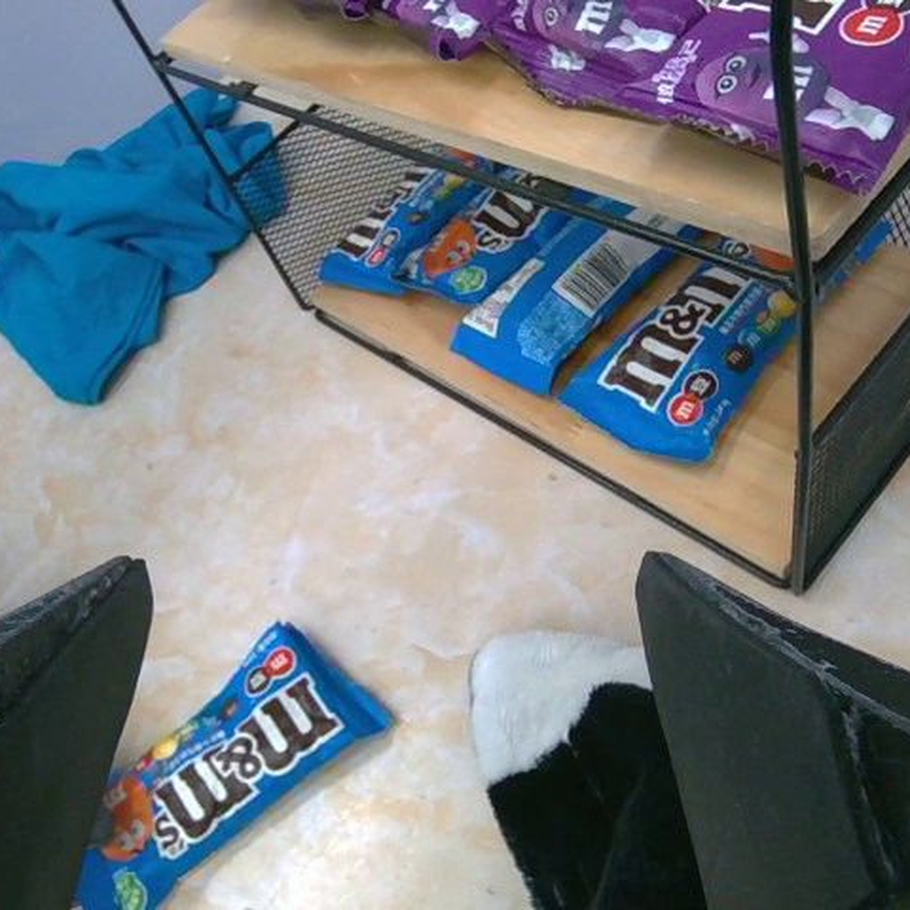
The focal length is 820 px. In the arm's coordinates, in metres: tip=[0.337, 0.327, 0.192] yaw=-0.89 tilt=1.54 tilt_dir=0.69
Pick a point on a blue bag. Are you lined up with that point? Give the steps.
Blue bag: at (289, 711)
Where the gripper would land, going straight down: (563, 801)
Error right in the picture ≈ -0.102 m
Error up in the picture ≈ 0.043 m
Picture right, in the arm's axes = (cos(yaw), sin(yaw)) = (cos(-0.89), sin(-0.89)) = (0.629, -0.777)
Picture up, in the arm's axes = (-sin(yaw), cos(yaw)) = (0.777, 0.629)
Move = error right · picture right + error up · picture up = -0.102 · (0.629, -0.777) + 0.043 · (0.777, 0.629) = (-0.031, 0.106) m
New position = tip + move = (0.337, 0.327) + (-0.031, 0.106) = (0.306, 0.433) m
Length of the move = √((-0.031)² + 0.106²) = 0.110 m
Lined up (within 0.02 m)? 0.110 ≥ 0.02, so no
